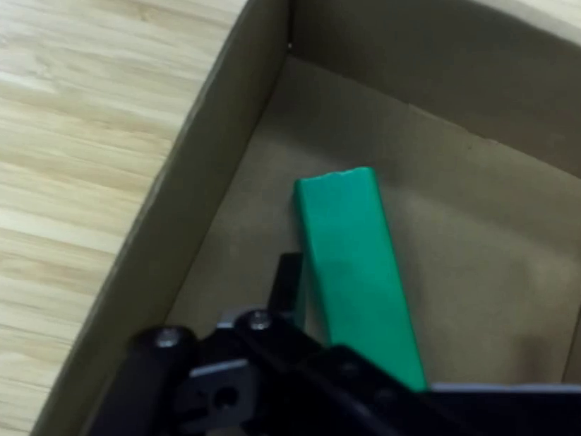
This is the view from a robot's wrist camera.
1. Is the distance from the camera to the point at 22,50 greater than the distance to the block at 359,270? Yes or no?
yes
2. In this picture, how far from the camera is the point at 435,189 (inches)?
7.6in
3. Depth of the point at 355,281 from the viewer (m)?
0.169m
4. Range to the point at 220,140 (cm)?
15.4cm
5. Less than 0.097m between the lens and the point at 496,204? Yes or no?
no
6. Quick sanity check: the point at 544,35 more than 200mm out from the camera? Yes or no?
no
